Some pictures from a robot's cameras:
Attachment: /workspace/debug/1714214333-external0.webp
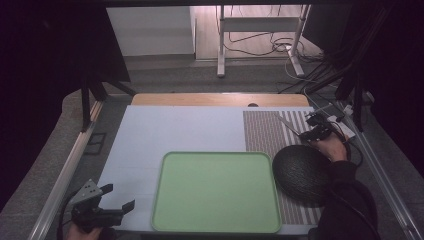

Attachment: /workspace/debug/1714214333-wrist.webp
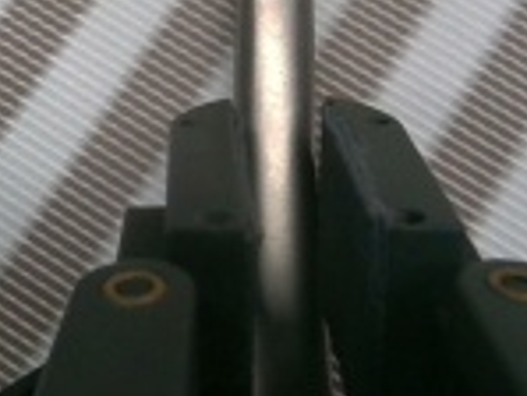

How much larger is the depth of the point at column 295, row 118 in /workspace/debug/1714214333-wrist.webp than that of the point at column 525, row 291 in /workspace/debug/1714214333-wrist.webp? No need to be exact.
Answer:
Around 2cm
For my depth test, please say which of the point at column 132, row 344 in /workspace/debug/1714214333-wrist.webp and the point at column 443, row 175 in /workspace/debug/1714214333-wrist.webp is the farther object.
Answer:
The point at column 443, row 175 in /workspace/debug/1714214333-wrist.webp
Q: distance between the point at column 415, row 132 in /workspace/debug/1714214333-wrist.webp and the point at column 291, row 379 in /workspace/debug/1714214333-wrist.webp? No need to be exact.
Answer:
Around 5cm
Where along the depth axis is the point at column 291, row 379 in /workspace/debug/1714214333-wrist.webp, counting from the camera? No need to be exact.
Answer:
Around 9cm
